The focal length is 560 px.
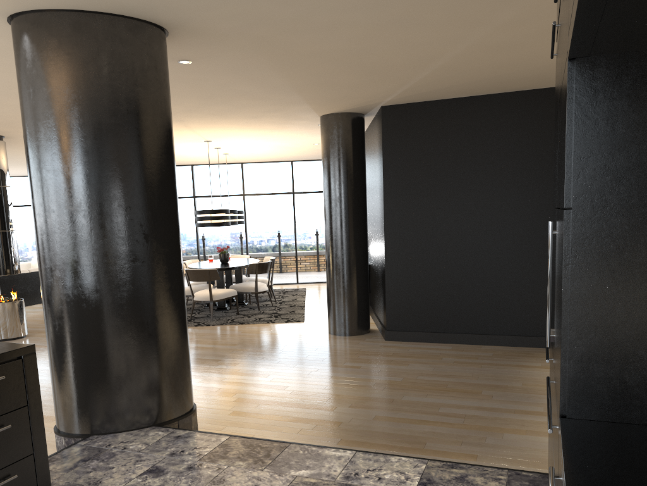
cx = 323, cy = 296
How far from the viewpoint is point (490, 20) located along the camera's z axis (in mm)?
3619

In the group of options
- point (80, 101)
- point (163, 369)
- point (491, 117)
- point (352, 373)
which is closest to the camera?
point (80, 101)

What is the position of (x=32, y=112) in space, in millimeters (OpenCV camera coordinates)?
(-1698, -1073, 3254)

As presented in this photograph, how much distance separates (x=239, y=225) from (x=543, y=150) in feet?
25.8

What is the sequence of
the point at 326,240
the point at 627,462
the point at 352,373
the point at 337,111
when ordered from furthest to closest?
the point at 326,240 → the point at 337,111 → the point at 352,373 → the point at 627,462

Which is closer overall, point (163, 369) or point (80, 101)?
point (80, 101)

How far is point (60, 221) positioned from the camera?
3319 millimetres

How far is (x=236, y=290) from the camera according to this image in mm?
9255

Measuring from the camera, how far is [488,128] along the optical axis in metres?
5.99

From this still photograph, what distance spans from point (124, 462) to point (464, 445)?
6.90ft

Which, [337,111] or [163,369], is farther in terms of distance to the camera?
[337,111]

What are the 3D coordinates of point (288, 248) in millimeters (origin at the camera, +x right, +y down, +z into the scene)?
(-791, -1084, 12577)

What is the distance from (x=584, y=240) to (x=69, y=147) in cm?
298

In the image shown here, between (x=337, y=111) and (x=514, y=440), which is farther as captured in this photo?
(x=337, y=111)

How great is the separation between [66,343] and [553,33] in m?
3.06

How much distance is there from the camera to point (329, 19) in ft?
11.4

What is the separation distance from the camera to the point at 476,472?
281 cm

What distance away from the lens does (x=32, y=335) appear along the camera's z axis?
7.96 metres

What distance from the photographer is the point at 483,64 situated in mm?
4707

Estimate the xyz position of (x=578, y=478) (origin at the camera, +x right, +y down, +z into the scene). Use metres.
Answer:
(0.47, 0.34, 1.03)

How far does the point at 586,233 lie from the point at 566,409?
16.6 inches

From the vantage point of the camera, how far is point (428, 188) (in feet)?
20.7

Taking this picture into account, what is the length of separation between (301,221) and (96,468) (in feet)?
32.3
